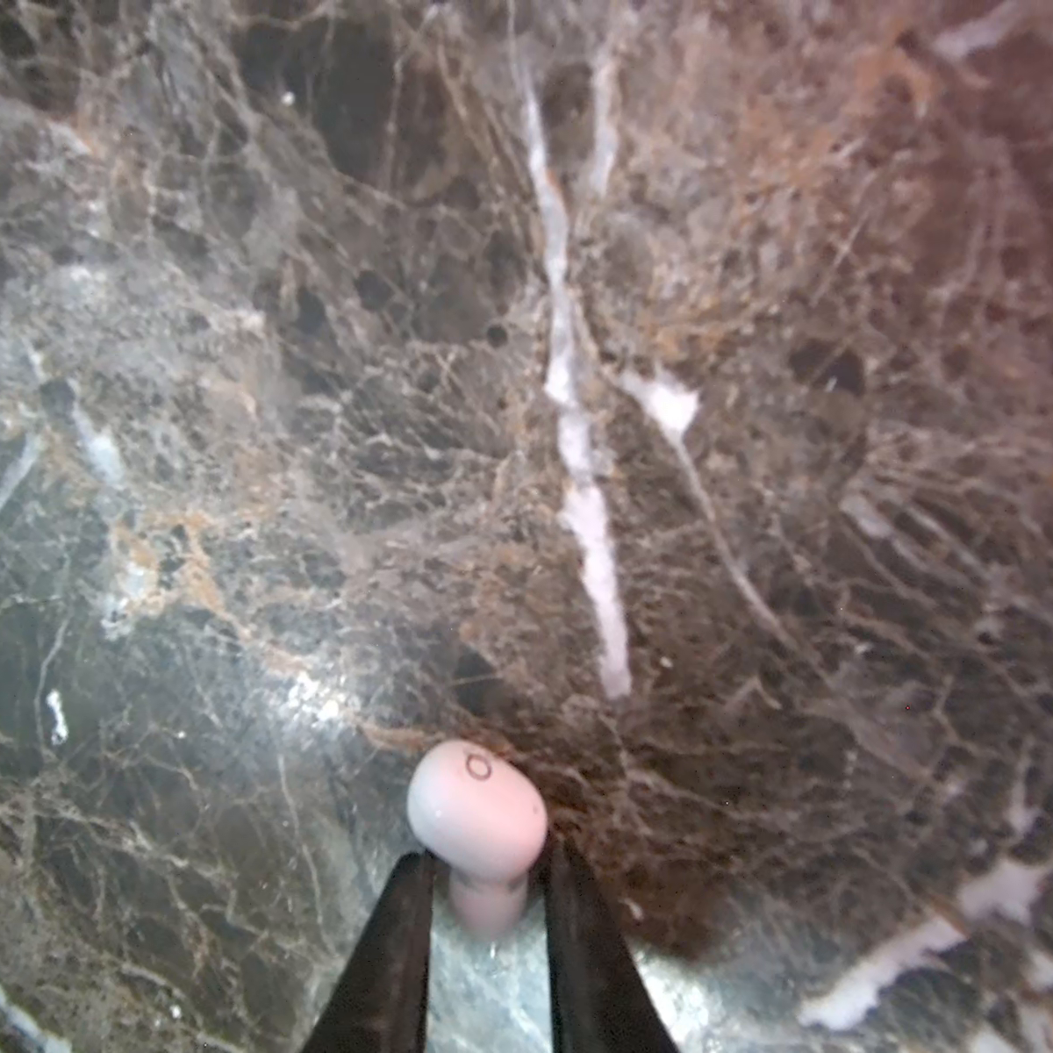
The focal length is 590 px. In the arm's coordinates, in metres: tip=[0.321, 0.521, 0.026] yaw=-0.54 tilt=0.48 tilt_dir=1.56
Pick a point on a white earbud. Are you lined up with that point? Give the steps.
White earbud: at (476, 813)
Where the gripper would land: (478, 884)
Offset right in the picture ≈ 0.000 m
Offset up in the picture ≈ 0.013 m
Picture right, in the arm's axes = (cos(yaw), sin(yaw)) = (cos(-0.54), sin(-0.54)) = (0.858, -0.514)
Picture up, in the arm's axes = (-sin(yaw), cos(yaw)) = (0.514, 0.858)
Move = offset right × picture right + offset up × picture up = 0.000 × (0.858, -0.514) + 0.013 × (0.514, 0.858) = (0.007, 0.011) m
New position = tip + move = (0.321, 0.521) + (0.007, 0.011) = (0.328, 0.532) m
Length of the move = √(0.007² + 0.011²) = 0.013 m
Lined up (within 0.02 m)? 0.013 < 0.02, so yes
